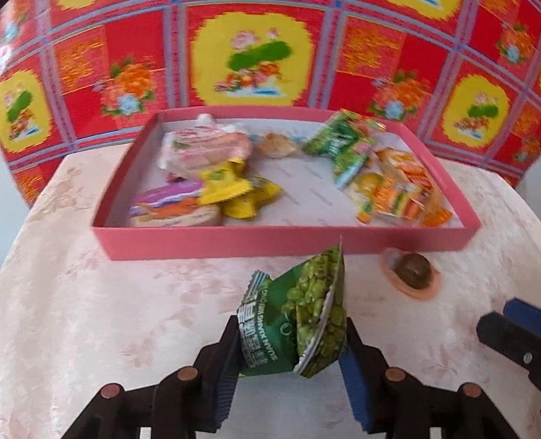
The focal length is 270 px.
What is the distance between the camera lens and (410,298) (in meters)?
0.149

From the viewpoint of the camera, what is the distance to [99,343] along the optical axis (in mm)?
114

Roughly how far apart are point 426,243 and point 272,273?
11.3 centimetres

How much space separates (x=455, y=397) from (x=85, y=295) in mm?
195

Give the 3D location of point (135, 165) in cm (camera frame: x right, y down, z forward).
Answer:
(-11.4, -4.8, 20.1)

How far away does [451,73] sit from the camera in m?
0.221

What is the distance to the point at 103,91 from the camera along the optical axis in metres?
0.216

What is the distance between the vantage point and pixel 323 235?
5.88 inches

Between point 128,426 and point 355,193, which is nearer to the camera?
point 128,426

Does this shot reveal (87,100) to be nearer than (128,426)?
No

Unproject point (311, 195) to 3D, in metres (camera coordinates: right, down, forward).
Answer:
(0.032, -0.019, 0.208)

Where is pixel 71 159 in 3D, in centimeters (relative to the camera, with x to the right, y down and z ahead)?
(-23.1, -7.8, 24.0)

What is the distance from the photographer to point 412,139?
0.257m

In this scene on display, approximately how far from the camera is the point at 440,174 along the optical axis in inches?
8.41

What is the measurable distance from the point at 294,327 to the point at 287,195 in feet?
0.424

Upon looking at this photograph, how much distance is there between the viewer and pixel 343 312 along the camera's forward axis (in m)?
0.091

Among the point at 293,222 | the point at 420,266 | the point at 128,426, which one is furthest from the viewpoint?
the point at 293,222

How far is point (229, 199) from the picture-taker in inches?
6.99

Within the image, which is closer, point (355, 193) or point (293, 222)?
point (293, 222)

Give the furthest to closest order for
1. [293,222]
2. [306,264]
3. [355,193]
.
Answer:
[355,193] → [293,222] → [306,264]

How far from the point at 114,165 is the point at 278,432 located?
0.262m

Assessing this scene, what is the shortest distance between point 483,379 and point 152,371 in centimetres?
20.1

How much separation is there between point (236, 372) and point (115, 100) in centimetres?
27.9
